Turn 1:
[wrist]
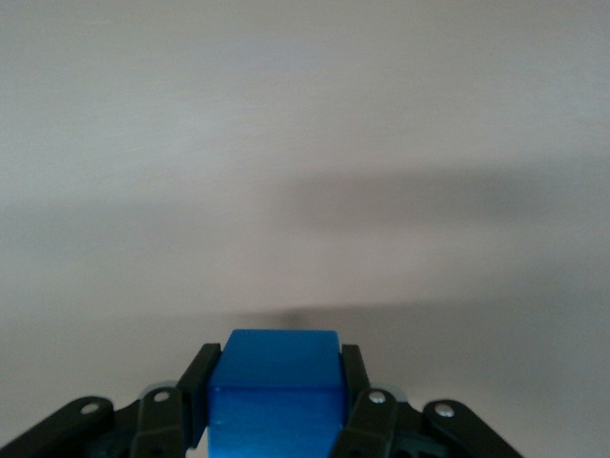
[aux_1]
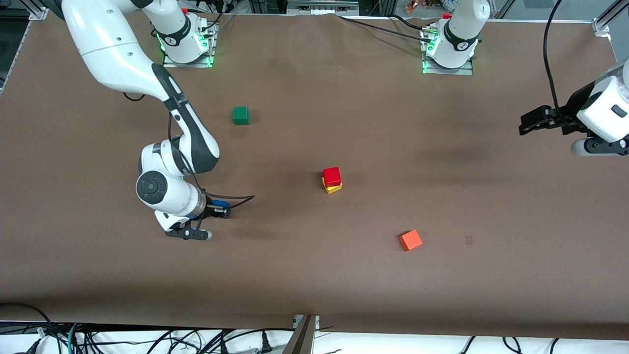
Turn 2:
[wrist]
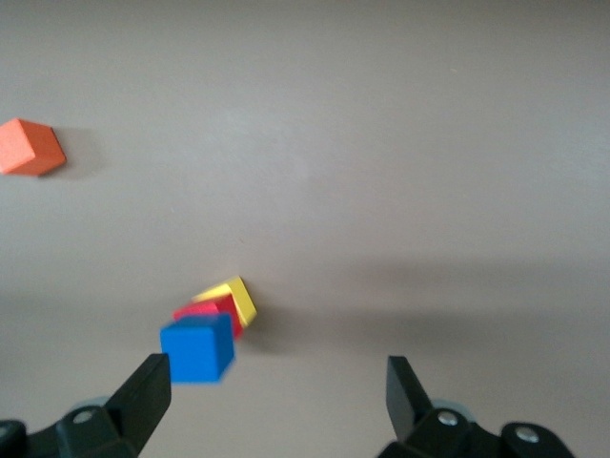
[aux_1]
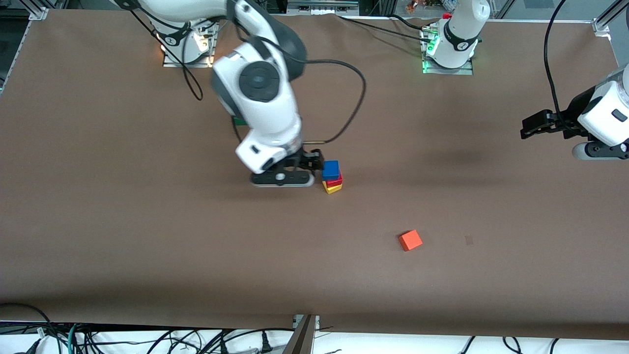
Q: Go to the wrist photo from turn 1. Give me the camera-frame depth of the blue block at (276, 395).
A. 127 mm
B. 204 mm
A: A. 127 mm
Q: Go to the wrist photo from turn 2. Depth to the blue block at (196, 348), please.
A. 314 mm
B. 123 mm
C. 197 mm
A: A. 314 mm
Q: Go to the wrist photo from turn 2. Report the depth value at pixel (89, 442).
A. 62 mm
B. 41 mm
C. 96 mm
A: C. 96 mm
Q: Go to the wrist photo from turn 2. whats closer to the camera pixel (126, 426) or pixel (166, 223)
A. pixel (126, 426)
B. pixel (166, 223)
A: A. pixel (126, 426)
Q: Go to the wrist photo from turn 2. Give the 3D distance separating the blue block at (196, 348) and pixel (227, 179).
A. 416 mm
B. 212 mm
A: B. 212 mm
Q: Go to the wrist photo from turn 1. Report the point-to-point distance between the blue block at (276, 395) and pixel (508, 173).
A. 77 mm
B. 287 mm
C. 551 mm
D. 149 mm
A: D. 149 mm
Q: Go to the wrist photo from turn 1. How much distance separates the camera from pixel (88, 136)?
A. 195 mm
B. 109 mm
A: A. 195 mm
